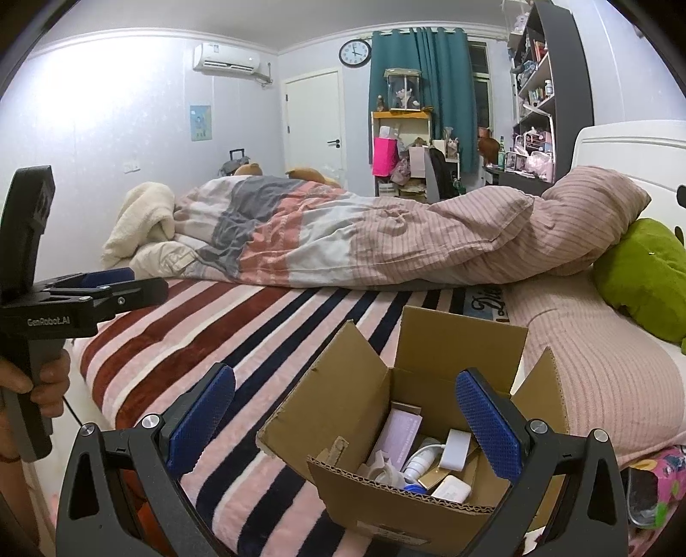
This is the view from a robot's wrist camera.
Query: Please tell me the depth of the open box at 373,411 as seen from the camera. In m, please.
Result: approx. 0.242 meters
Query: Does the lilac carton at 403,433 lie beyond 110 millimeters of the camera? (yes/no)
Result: yes
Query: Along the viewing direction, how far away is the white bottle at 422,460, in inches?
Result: approx. 9.3 inches
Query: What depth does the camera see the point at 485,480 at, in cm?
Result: approx. 18.7 centimeters
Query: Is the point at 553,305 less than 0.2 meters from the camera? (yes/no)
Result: no
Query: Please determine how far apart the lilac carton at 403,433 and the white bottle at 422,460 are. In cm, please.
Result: approx. 4.1 centimeters
